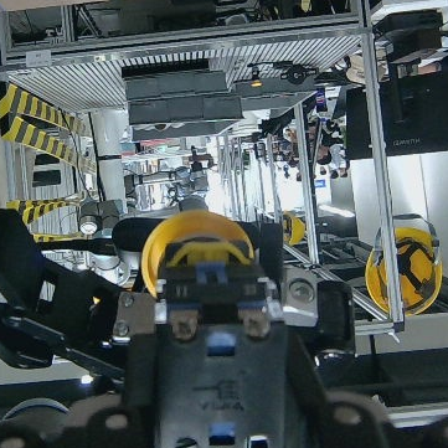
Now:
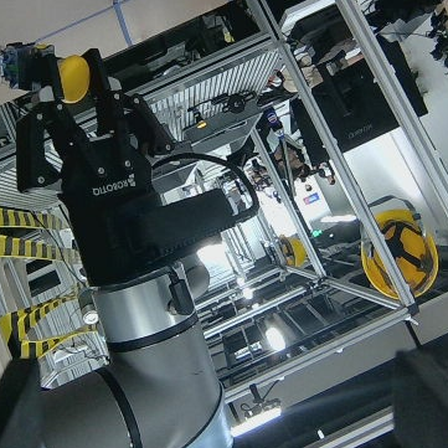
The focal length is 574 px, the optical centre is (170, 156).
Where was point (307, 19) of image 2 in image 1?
[399, 15]
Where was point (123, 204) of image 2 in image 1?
moved
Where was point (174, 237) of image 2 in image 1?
moved
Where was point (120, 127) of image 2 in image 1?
moved
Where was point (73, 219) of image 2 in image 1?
moved
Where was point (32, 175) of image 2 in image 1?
moved
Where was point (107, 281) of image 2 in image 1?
moved
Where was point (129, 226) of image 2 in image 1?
moved
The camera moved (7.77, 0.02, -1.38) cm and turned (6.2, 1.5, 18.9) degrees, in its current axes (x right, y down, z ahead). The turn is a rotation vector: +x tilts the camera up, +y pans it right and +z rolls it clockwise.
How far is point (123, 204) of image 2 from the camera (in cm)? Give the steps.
Match in image 1: it moved, so can't triangulate
Estimated depth ≈ 41.4 cm
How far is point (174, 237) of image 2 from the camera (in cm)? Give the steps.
Match in image 1: it moved, so can't triangulate
Estimated depth ≈ 36.6 cm
